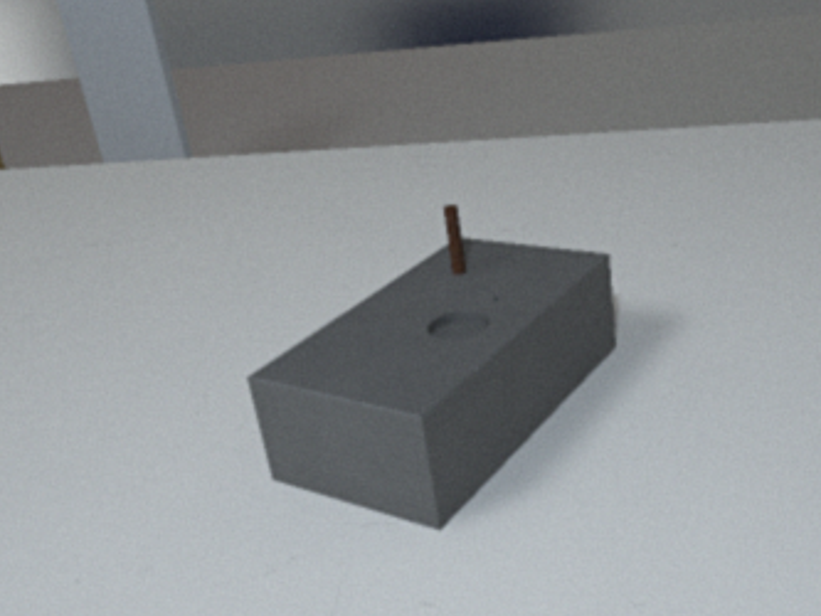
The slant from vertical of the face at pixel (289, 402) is 0 degrees.
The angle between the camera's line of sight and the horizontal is 24 degrees.
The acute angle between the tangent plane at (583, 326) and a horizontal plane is 90 degrees.
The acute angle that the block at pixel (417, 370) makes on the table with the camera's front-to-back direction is 40 degrees.
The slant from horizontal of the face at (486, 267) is 0 degrees.
